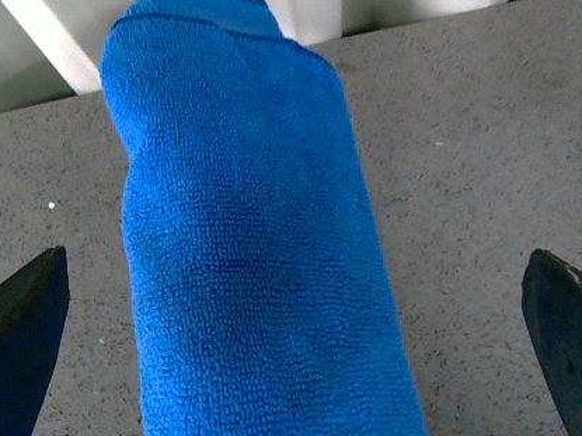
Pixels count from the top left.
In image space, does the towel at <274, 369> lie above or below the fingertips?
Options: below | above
below
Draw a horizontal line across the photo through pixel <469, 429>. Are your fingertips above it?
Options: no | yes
yes
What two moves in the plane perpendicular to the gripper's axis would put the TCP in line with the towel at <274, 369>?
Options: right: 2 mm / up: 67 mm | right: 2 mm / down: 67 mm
right: 2 mm / down: 67 mm
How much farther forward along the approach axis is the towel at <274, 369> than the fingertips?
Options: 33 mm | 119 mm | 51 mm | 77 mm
33 mm
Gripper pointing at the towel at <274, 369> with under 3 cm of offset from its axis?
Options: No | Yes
No
